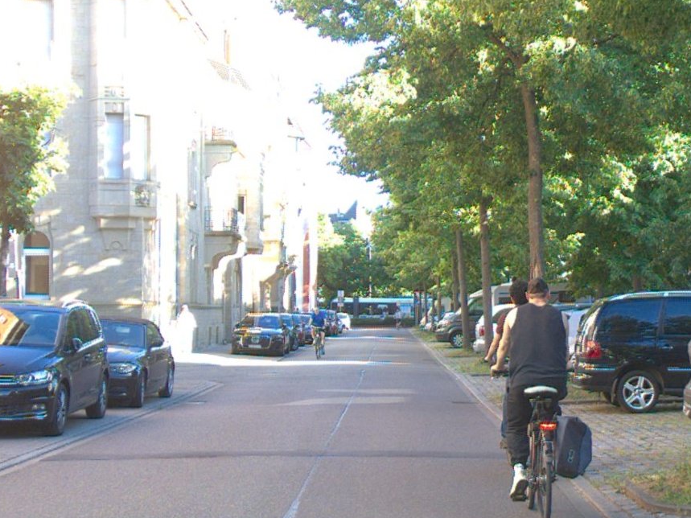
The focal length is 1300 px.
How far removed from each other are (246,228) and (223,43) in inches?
356

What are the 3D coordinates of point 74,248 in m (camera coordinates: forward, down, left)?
(41.62, -0.30, 8.53)

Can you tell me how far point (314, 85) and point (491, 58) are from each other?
6.06m

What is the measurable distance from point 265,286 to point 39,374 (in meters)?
61.4

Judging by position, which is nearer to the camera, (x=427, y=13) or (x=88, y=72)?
(x=427, y=13)

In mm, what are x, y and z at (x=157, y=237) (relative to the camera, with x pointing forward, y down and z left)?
(43816, -676, 6258)

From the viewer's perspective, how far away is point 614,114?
2104 centimetres

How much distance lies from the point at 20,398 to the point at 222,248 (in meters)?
37.3

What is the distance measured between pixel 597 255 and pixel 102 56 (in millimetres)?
16984

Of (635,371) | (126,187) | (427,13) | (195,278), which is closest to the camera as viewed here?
(635,371)

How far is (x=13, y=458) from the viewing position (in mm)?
13692

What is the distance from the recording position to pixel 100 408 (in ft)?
62.8

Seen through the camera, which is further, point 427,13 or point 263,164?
point 263,164

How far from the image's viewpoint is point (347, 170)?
2257 cm

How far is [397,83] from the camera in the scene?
70.7 ft

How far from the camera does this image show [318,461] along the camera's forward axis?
1299 cm

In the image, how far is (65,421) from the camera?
16.7m

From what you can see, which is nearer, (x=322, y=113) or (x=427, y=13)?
(x=427, y=13)

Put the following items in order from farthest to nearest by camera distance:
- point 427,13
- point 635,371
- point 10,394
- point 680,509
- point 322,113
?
point 322,113, point 427,13, point 635,371, point 10,394, point 680,509

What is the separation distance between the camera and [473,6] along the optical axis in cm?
1181

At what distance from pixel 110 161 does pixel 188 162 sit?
859cm

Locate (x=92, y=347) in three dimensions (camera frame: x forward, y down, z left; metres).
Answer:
(18.10, 1.17, 3.49)

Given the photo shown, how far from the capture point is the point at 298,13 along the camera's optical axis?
22259 millimetres
